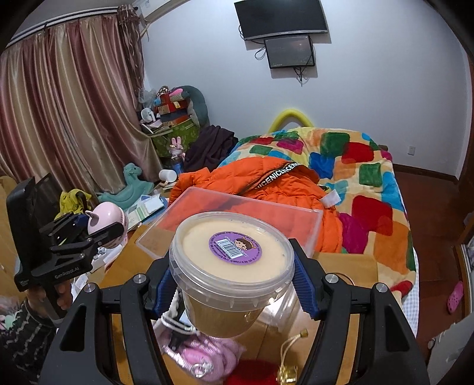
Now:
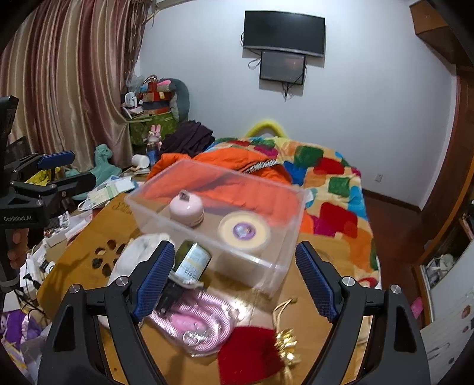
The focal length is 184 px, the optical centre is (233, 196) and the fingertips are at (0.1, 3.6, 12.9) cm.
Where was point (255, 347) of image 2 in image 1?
[257, 380]
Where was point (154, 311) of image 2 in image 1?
[167, 347]
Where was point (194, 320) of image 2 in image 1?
[202, 355]
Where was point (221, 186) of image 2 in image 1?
[236, 206]
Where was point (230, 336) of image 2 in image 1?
[234, 370]
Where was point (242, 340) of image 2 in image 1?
[245, 374]
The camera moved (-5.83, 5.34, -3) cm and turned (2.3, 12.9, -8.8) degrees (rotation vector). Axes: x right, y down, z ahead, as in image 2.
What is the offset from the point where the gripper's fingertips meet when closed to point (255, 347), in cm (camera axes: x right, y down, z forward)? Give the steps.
Same point in image 1: (257, 380)
Lens distortion: too large to triangulate
Depth ≈ 15.2 cm
Right of the camera ≈ 2.4 cm
Down from the camera ≈ 16.8 cm
From the fingertips = (right, down, depth) − fingertips = (2.4, 16.8, 15.2) − (0.1, 3.6, 12.9) = (2.3, 13.2, 2.3) cm
Between the fingers? no
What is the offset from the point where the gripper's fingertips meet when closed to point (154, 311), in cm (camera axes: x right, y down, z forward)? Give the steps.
Same point in image 1: (167, 347)
Lens distortion: too large to triangulate
Depth ≈ 16.7 cm
Right of the camera ≈ -9.1 cm
Down from the camera ≈ 13.3 cm
From the fingertips = (right, down, depth) − fingertips = (-9.1, 13.3, 16.7) − (0.1, 3.6, 12.9) = (-9.2, 9.7, 3.8) cm
Between the fingers? no
